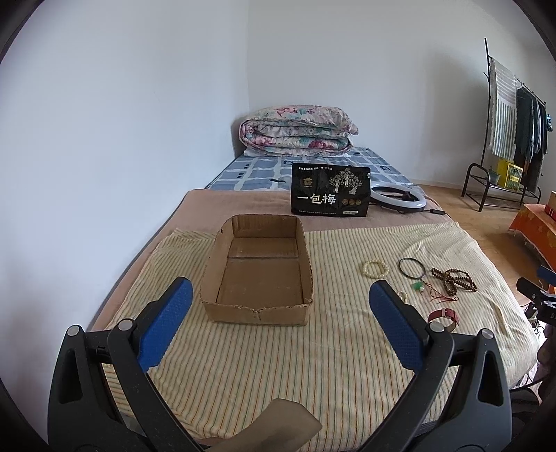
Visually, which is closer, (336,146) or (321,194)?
(321,194)

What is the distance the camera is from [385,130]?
1593 mm

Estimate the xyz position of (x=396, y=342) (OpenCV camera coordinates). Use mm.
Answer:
(53, 56, 74)

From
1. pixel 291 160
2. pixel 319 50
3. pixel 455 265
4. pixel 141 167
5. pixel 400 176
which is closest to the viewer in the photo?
pixel 455 265

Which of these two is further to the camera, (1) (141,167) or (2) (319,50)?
(2) (319,50)

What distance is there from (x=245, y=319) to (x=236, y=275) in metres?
0.125

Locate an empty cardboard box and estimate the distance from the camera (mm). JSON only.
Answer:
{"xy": [259, 274], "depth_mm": 414}

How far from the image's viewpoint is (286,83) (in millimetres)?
1480

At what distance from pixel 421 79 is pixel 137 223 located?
7.300 ft

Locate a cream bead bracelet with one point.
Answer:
[375, 268]

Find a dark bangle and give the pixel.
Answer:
[411,267]

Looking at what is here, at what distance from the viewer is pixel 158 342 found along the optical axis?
0.229 ft

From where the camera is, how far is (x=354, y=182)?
0.590m

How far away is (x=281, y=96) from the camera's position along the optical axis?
1.540 metres

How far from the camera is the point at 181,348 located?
26.9cm

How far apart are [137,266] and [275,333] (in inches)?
14.16

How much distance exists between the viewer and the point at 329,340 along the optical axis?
288 mm

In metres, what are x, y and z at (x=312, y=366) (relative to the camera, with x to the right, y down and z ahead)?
(0.048, 0.210, 0.252)

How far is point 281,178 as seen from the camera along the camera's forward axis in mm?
932

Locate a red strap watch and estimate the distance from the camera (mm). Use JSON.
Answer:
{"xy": [441, 313], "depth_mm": 246}

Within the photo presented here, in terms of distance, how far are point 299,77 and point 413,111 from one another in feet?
3.424
